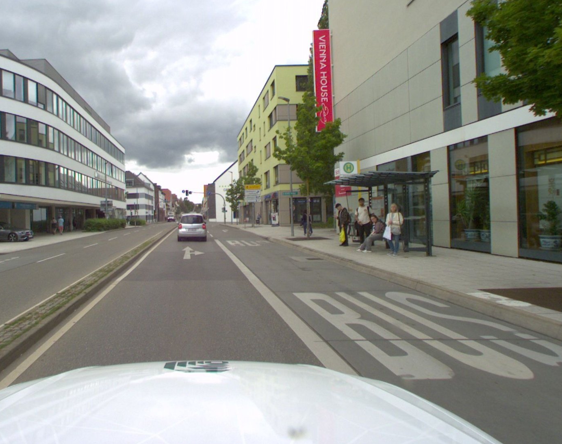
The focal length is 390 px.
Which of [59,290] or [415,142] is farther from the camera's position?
[415,142]

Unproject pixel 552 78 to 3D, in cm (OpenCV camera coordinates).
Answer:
(399, -219, 712)

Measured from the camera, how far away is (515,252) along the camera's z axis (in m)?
12.2

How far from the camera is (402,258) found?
1201cm

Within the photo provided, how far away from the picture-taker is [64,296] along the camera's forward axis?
620 centimetres

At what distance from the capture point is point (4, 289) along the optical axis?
7.63 meters

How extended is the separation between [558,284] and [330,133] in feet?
43.2

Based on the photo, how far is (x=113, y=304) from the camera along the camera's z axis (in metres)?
6.15

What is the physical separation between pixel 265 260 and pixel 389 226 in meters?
3.81

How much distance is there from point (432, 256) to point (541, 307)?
5942 mm

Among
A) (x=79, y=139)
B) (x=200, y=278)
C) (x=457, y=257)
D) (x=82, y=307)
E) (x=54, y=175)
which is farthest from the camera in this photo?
(x=79, y=139)

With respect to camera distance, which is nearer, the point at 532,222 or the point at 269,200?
the point at 532,222

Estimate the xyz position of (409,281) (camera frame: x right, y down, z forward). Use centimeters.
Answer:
(245, 118, 888)

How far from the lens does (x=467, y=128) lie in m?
13.7

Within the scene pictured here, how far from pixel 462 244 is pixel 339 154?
806cm

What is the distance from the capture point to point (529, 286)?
8.15m

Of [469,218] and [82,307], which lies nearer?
[82,307]

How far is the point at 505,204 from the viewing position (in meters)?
12.4

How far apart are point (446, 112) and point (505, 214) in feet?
13.4

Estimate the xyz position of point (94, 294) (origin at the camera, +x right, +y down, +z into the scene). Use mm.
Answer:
(-3570, 1390, 6990)

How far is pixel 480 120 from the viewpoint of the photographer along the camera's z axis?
13208 mm

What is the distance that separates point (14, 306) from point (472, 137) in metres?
13.2

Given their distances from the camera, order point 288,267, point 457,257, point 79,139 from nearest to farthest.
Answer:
point 288,267, point 457,257, point 79,139
